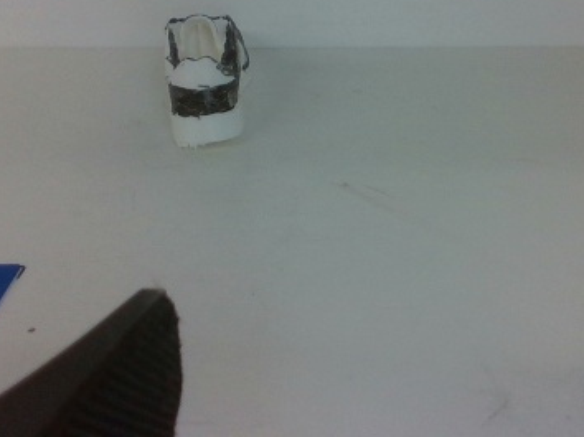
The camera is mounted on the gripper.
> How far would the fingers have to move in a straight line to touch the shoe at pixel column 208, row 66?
35.9 centimetres.
